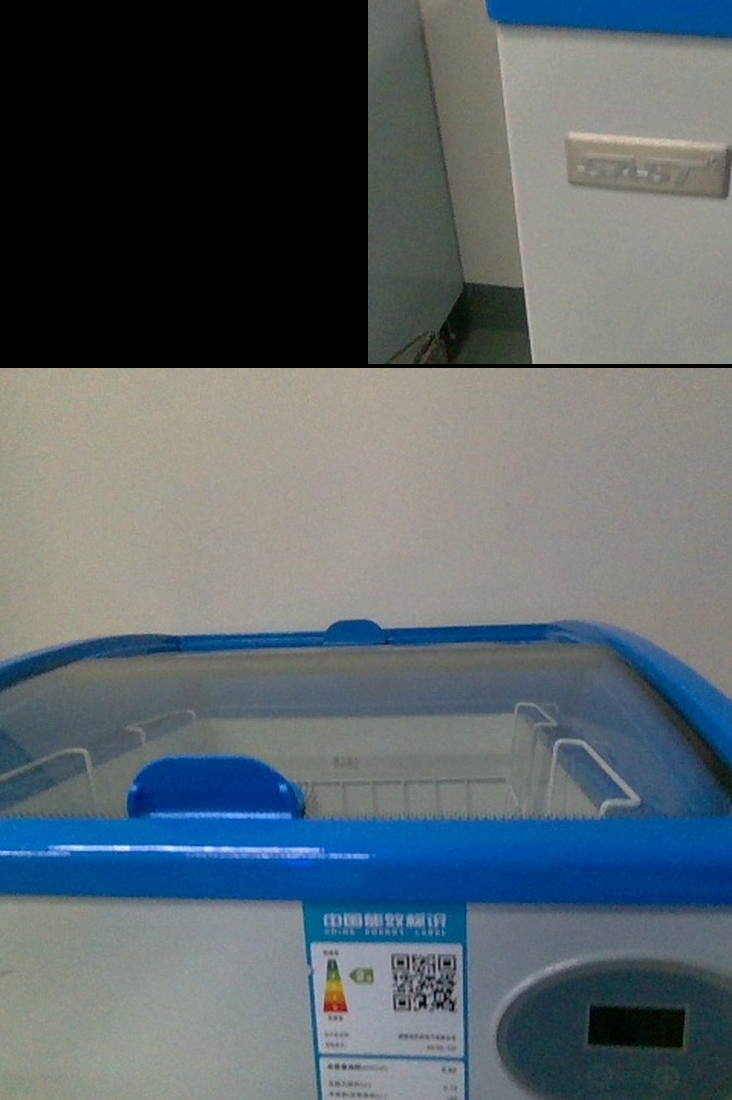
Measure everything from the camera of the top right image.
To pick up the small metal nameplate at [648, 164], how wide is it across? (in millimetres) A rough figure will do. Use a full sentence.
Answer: The estimated width of the small metal nameplate at [648, 164] is 26 mm.
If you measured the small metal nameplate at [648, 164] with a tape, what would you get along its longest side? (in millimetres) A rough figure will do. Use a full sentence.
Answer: Tip to tip, the small metal nameplate at [648, 164] measures about 73 mm.
